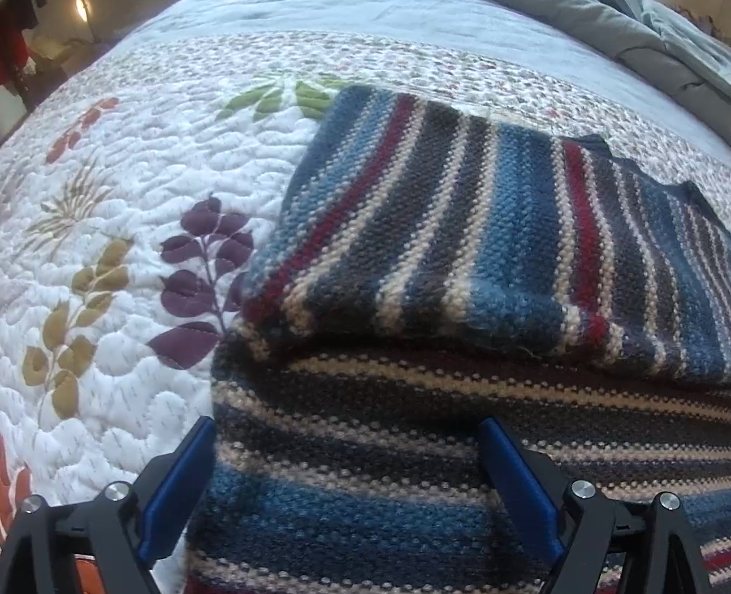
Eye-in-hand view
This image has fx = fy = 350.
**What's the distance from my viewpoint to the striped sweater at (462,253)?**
135mm.

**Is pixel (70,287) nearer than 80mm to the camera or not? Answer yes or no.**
No.

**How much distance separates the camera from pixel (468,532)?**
93mm.

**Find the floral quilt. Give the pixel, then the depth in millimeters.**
(83,253), 148mm

